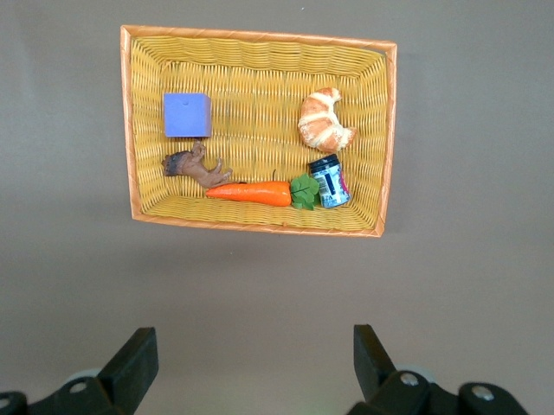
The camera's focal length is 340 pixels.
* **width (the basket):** 15.5 in
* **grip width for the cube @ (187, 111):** 2.6 in
